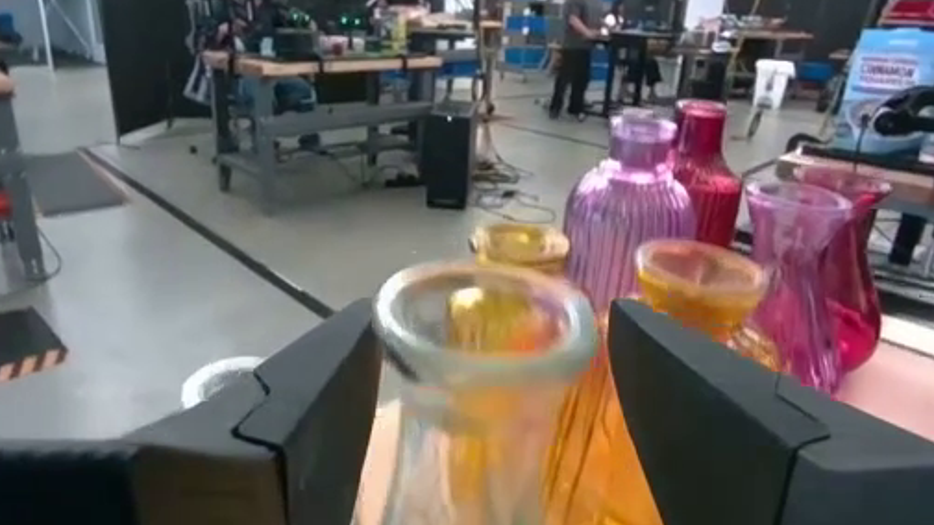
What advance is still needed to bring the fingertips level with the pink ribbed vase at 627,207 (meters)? That'd be 0.154 m.
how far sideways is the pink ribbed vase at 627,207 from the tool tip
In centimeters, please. It comes to 6.8 cm right.
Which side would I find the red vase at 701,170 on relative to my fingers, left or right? Easy: right.
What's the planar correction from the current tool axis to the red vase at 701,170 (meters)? Move 0.130 m right and 0.032 m down.
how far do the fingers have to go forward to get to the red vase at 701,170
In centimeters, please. 22.6 cm or so.
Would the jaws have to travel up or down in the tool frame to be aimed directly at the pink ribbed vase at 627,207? Shift down.
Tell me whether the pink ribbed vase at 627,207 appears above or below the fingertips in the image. In the image, the pink ribbed vase at 627,207 is above the fingertips.
